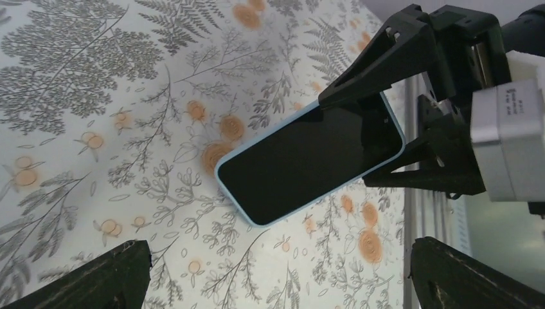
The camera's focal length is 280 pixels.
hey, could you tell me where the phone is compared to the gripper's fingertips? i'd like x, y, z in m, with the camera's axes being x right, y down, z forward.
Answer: (0.042, -0.041, 0.124)
